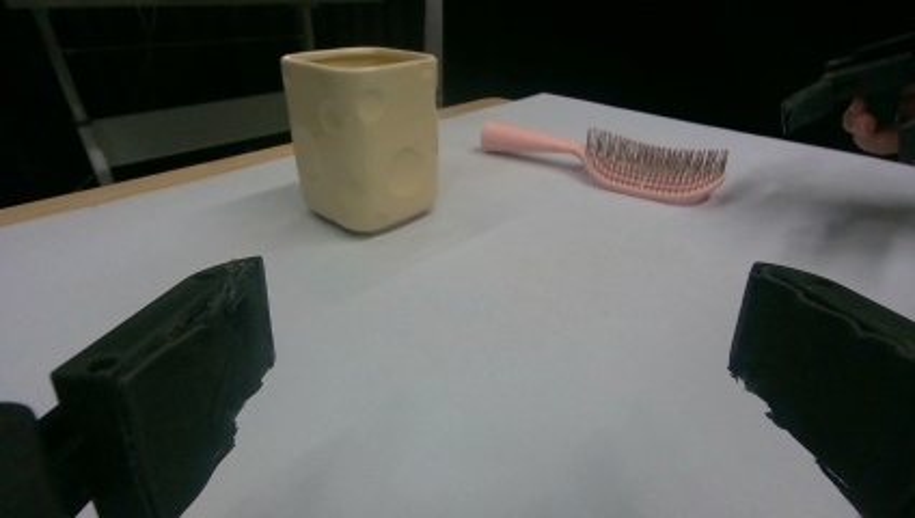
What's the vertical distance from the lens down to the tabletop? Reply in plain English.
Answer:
The camera is 6 inches above the tabletop.
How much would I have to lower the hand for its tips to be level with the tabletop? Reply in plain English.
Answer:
To bring its tips level with the tabletop, the hand must descend 4 inches.
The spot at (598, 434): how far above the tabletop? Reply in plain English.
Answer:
Measured up from the tabletop, the spot at (598, 434) is at 0 inches.
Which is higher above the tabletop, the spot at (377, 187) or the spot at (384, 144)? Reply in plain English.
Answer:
The one that's higher is the spot at (384, 144).
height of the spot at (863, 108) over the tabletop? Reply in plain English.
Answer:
Measured up from the tabletop, the spot at (863, 108) is at 3 inches.
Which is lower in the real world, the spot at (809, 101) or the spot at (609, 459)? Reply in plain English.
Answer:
Of the spot at (809, 101) and the spot at (609, 459), the spot at (609, 459) is lower.
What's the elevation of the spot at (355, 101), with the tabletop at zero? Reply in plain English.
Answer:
The spot at (355, 101) is 4 inches above the tabletop.
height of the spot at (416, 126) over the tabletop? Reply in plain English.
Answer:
Measured up from the tabletop, the spot at (416, 126) is at 3 inches.
